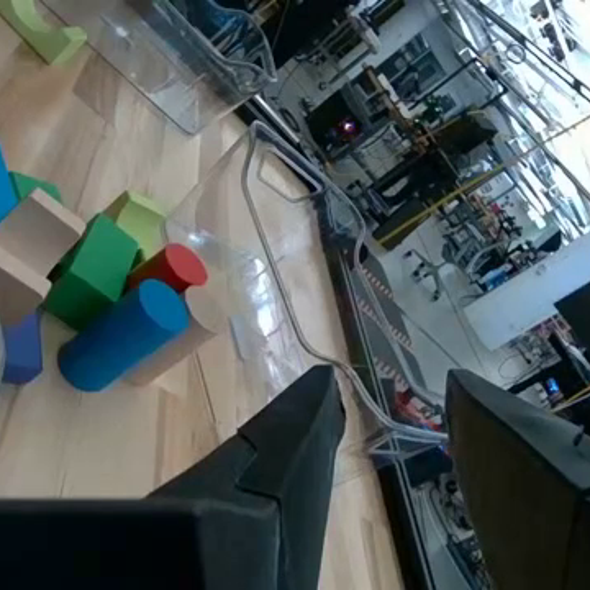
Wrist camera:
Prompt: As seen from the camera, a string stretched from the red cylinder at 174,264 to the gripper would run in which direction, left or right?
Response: right

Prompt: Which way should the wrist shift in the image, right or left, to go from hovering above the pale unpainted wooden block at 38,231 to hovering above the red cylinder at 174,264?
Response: right

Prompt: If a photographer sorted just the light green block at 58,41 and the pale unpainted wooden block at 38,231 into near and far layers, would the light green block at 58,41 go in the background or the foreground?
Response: the background

